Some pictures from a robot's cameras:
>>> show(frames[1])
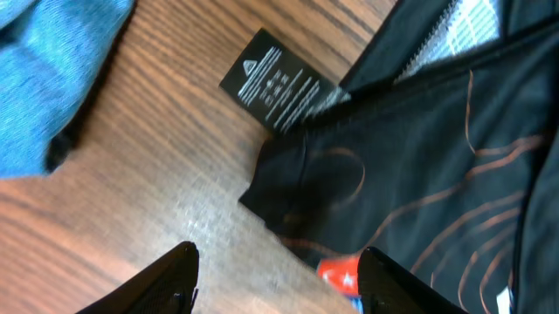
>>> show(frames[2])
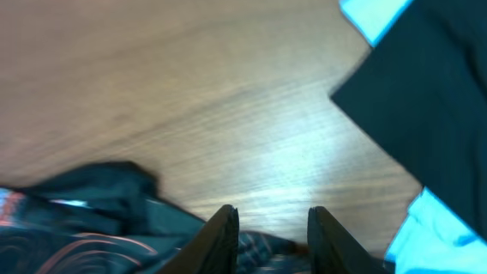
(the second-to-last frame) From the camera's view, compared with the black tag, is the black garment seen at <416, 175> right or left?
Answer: right
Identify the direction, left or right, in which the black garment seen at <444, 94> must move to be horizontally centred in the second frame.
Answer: left
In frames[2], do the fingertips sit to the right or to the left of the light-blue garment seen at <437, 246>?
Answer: left
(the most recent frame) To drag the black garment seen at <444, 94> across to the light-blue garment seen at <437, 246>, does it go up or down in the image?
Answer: down
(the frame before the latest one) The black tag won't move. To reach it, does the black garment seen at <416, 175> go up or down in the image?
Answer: up
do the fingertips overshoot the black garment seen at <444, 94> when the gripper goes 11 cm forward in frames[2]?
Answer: no
